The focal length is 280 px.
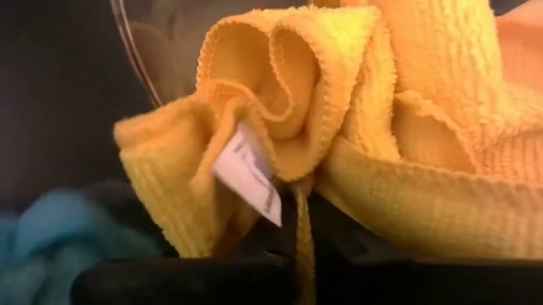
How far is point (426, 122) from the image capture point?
0.087m

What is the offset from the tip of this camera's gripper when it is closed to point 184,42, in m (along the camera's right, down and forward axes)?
(-0.060, -0.081, 0.044)

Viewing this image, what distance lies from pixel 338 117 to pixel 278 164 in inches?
0.97

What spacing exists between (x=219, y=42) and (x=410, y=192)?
0.076 meters

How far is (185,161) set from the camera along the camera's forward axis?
8.8 cm

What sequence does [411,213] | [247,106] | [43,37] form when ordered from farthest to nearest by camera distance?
[43,37]
[247,106]
[411,213]

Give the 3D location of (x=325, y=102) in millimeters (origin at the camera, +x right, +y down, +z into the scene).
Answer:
(15, -15, 80)

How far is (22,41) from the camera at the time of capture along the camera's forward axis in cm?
14.5

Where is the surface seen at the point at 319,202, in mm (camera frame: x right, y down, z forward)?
(16, 16, 93)

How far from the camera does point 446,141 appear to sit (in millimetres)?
85

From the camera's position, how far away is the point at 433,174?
2.72 inches

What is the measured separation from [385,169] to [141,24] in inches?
5.81

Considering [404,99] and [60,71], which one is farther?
[60,71]

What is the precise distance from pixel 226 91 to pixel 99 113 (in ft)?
0.325

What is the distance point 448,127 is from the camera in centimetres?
8.4

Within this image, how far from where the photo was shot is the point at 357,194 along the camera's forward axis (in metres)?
0.082

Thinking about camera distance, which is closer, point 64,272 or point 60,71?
point 64,272

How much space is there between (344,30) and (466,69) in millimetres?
42

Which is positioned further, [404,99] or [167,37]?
[167,37]

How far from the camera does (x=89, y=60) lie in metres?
0.149

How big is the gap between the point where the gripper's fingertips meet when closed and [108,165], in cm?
11.6

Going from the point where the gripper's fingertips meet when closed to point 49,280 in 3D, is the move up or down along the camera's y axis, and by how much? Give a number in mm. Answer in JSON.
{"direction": "down", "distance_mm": 36}

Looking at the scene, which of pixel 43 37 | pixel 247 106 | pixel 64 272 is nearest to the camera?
pixel 247 106

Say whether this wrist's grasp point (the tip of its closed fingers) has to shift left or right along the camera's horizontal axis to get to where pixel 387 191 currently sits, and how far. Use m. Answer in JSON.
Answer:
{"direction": "right", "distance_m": 0.021}

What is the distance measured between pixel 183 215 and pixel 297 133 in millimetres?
46

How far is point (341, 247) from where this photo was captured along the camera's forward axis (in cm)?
6.3

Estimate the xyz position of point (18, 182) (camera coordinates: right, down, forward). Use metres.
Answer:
(-0.143, 0.016, 0.153)
